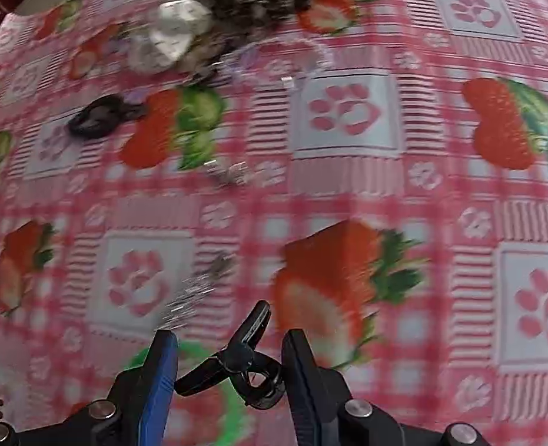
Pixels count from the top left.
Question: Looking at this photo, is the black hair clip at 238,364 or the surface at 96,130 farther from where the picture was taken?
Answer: the surface at 96,130

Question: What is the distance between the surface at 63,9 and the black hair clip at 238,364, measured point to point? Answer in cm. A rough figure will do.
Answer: 56 centimeters

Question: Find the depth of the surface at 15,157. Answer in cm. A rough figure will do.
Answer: 30 centimeters

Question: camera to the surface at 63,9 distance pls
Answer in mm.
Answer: 408 millimeters

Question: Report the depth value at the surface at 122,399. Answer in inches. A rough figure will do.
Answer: 3 inches

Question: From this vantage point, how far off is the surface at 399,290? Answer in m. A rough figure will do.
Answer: 0.18 meters

